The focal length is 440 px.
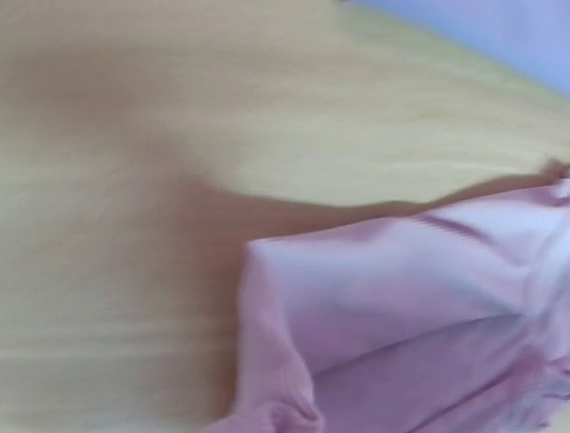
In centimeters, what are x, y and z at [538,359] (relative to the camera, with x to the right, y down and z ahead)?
(20.1, 10.5, 28.1)

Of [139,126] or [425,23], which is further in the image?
[425,23]

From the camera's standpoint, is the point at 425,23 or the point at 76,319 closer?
the point at 76,319

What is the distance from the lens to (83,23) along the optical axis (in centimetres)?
17.9

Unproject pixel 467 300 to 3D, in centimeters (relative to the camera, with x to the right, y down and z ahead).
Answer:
(11.3, 4.9, 24.6)

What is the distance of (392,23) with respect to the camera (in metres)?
0.227

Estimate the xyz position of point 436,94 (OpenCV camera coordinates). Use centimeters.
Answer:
(9.0, -7.3, 23.8)

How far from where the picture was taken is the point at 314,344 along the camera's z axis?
0.218 metres

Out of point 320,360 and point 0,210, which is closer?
point 0,210

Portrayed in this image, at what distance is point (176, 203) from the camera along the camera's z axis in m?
0.200

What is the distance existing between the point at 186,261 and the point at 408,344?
5.40 inches

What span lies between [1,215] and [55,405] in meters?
0.102

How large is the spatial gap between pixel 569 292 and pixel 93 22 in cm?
37.6

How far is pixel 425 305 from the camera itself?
0.236 m

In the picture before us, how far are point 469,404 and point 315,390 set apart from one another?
12.0cm

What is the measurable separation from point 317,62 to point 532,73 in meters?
0.152

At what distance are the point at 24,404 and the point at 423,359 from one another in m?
0.233

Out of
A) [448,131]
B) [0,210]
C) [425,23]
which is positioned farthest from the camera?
[448,131]

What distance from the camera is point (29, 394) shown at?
0.598ft

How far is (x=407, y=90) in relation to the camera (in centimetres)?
23.2

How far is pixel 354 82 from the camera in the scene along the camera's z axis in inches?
8.74

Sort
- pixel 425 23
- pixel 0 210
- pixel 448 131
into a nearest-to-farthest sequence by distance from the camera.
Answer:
pixel 0 210 → pixel 425 23 → pixel 448 131

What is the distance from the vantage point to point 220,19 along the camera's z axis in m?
0.199
